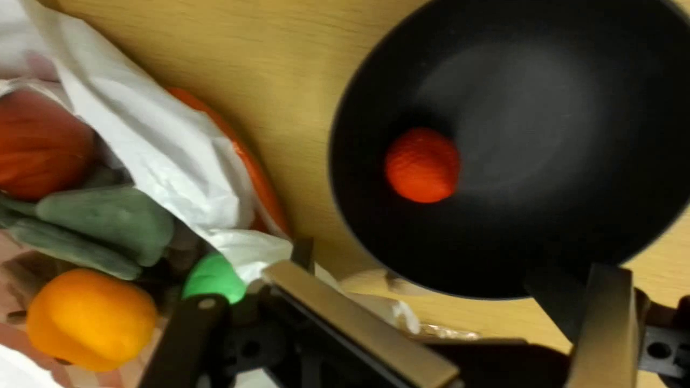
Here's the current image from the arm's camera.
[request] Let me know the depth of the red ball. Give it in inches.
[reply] 8.6 inches
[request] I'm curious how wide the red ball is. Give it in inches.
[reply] 1.7 inches
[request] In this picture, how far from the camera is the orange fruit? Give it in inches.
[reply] 9.3 inches
